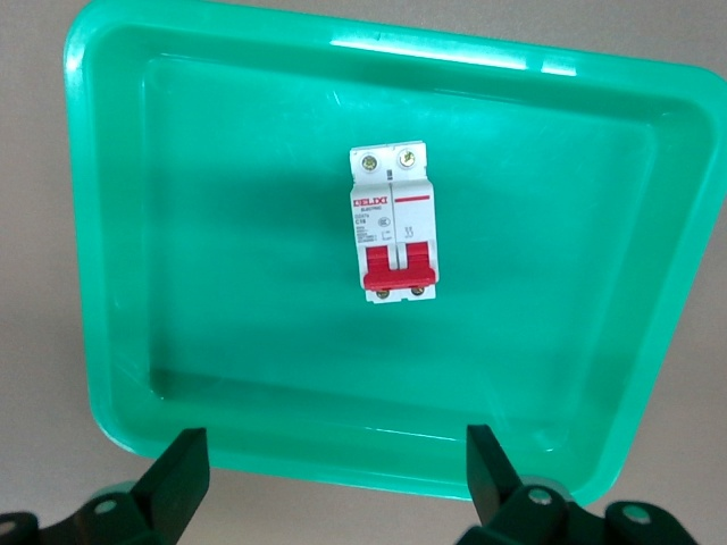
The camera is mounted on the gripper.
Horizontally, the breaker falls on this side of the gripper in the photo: right
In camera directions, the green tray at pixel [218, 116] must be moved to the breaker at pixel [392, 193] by 9.2 cm to the right, 5.3 cm down and 5.5 cm back.
